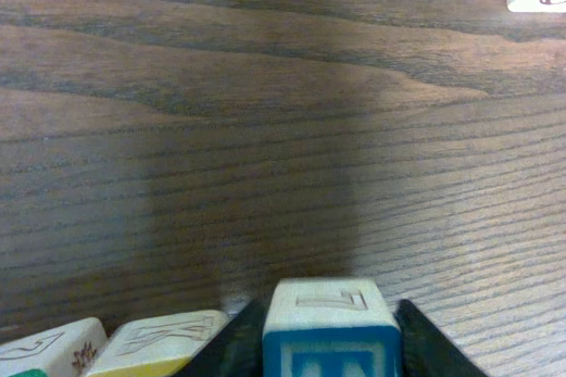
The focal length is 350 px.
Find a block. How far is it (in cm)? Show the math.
Pixel: (331, 331)
Endpoints: (263, 335), (400, 335)
Size in pixels = 400 - 263 = 137 px
True size: about 2.8 cm
Depth = focal length * true size / size in pixels = 350 * 2.8 / 137 = 7.2 cm
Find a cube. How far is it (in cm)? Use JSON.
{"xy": [153, 346], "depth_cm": 8.5}
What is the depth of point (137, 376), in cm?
7.6
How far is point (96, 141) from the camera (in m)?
0.101
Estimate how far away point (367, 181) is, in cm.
12.2
